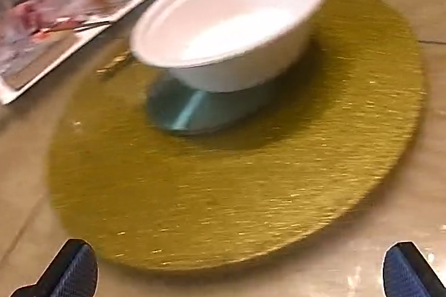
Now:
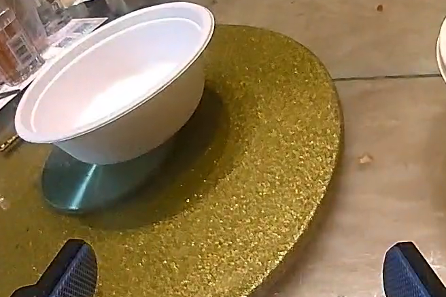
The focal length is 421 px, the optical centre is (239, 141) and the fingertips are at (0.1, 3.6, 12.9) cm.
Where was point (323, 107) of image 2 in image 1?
[411, 64]
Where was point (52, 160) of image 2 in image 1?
[156, 85]
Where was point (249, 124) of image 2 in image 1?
[346, 70]
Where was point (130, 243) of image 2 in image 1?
[237, 162]
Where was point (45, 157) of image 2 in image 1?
[149, 82]
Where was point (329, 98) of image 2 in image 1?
[416, 57]
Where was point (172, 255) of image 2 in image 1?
[279, 173]
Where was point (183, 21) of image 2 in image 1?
out of view
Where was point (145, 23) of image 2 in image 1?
out of view
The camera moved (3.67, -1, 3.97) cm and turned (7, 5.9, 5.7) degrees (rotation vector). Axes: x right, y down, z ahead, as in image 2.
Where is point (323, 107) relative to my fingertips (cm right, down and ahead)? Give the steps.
Match in image 1: (411, 64)
Lens distortion: too large to triangulate
Depth ≈ 25.7 cm
Right of the camera = (x - centre x) · depth / focal length = (323 - 239) · 25.7 / 421 = 5.1 cm
Down from the camera = (y - centre y) · depth / focal length = (107 - 141) · 25.7 / 421 = -2.1 cm
From the fingertips = (right, down, depth) - fingertips = (5.1, -2.1, 25.7) - (0.1, 3.6, 12.9) = (5.0, -5.7, 12.8) cm
Between the fingers? no
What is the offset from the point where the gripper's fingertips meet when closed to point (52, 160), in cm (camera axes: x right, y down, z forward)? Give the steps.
Match in image 1: (156, 85)
Lens distortion: too large to triangulate
Depth ≈ 30.5 cm
Right of the camera ≈ -14.6 cm
Down from the camera ≈ 1.5 cm
From the fingertips = (right, down, depth) - fingertips = (-14.6, 1.5, 30.5) - (0.1, 3.6, 12.9) = (-14.7, -2.1, 17.6) cm
Between the fingers? no
